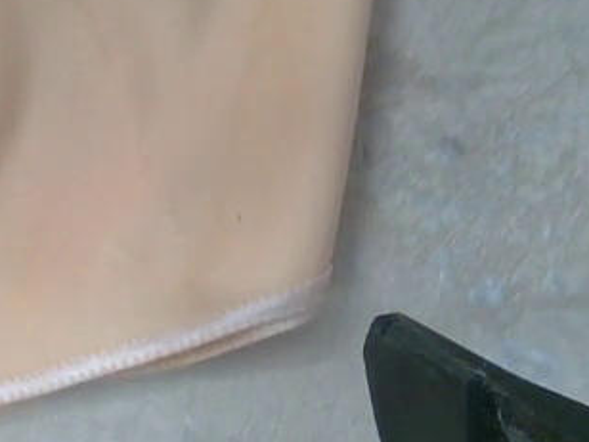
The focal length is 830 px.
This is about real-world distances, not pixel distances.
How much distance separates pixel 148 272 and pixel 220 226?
0.083 ft

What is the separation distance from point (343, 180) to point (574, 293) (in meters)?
0.07

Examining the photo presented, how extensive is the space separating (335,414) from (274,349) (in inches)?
0.98

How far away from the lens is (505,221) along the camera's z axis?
0.791ft

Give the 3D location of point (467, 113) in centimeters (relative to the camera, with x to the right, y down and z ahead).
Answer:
(4.6, -2.9, 24.3)

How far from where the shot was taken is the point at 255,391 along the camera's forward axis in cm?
24.1

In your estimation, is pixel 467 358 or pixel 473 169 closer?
pixel 467 358

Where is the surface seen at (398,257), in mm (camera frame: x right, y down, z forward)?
(28, 10, 242)

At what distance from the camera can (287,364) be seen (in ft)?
0.79

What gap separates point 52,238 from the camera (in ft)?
0.80

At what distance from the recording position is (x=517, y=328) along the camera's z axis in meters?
0.24

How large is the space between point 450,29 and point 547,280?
7.4 centimetres

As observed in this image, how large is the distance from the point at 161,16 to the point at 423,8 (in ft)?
0.24

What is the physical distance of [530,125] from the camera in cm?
24.2

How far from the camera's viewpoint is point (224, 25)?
0.25 meters

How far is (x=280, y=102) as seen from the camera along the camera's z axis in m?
0.24

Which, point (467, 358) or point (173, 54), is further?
point (173, 54)

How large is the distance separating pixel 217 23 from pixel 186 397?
0.11m

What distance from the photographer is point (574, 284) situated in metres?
0.24

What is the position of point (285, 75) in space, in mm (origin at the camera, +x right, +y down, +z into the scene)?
(-3, -42, 245)

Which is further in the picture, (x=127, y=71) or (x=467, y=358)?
(x=127, y=71)
